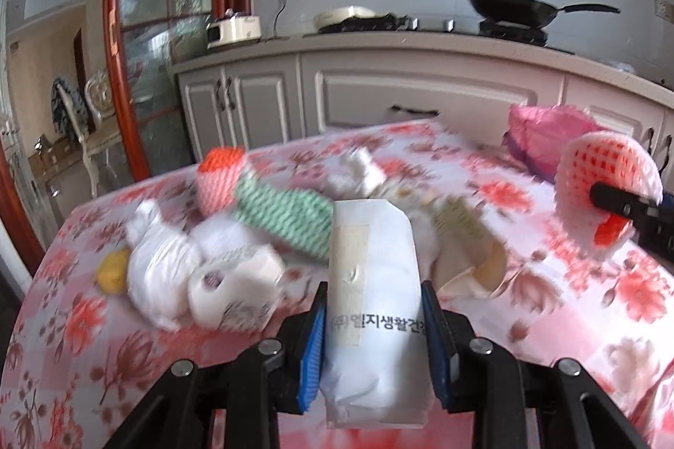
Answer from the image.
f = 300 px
> Suppose the white paper-wrapped packet at x=376, y=381 gets packed so it sits right over the black wok. In the photo, does the white paper-wrapped packet at x=376, y=381 move right or left?
right
> Which direction, right or left, should a viewer glance to move from the white paper-wrapped packet at x=376, y=381 over to the black wok in this picture?
right
> If the photo is cropped starting at the lower edge, would the white paper-wrapped packet at x=376, y=381 be removed before the black wok?
yes
> If this image were a map with north pointing down, which of the black wok or the white paper-wrapped packet at x=376, y=381 would lie further north?
the white paper-wrapped packet
> Sorting items by how far they are from the camera, closest first, does the black wok come after the white paper-wrapped packet at x=376, y=381?
yes
> If the pink bag at x=538, y=135 were dragged vertically to the bottom of the photo, would the bottom-right quarter contain it?
yes
